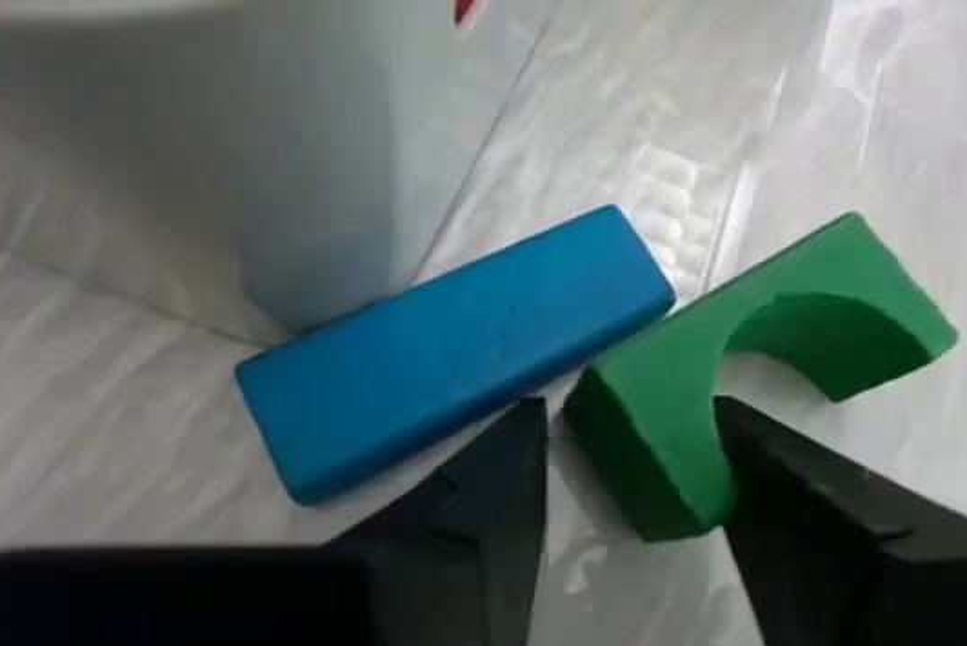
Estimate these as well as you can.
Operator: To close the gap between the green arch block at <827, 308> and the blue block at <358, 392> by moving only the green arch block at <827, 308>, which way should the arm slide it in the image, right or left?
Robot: Left
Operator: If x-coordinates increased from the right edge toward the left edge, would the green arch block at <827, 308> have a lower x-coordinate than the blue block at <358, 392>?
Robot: Yes
